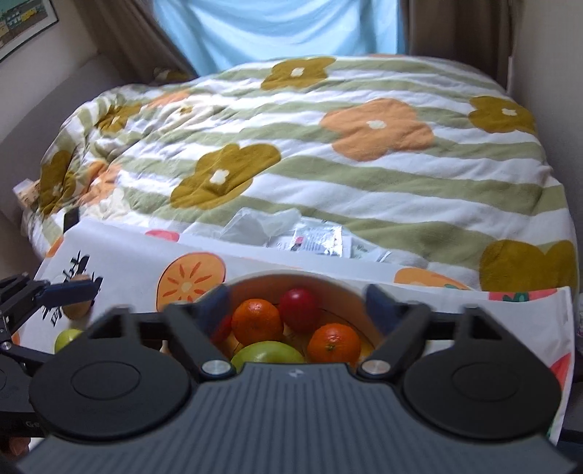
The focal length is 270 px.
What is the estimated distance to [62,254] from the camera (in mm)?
342

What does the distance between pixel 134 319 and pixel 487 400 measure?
0.10 meters

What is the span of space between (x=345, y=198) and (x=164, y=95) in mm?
1042

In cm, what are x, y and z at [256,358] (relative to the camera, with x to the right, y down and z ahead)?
(-2.3, 8.1, 15.0)

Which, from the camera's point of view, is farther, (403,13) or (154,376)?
(403,13)

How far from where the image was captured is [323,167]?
57.4 cm

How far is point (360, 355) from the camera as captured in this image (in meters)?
0.17

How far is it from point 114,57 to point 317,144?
1556 mm

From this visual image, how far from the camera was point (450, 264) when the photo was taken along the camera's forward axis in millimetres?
378

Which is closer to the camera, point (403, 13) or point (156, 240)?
point (156, 240)

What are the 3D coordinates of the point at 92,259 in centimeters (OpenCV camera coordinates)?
(-29.8, 5.0, 31.6)

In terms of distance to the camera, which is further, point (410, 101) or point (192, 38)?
point (192, 38)

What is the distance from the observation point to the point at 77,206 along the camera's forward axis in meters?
0.79

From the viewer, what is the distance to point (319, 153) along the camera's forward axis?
600 mm

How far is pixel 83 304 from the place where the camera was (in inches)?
9.77

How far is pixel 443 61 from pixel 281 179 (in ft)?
2.82

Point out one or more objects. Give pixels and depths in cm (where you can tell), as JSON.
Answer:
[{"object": "bowl", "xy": [255, 284], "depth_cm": 20.5}, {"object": "orange", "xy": [257, 321], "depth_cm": 18.4}, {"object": "red fruit", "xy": [300, 306], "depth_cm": 18.7}, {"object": "brown fruit", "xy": [78, 308], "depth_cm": 24.2}, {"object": "bed", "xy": [328, 164], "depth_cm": 57.7}, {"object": "small green fruit", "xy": [67, 337]}]

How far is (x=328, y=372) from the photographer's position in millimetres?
57
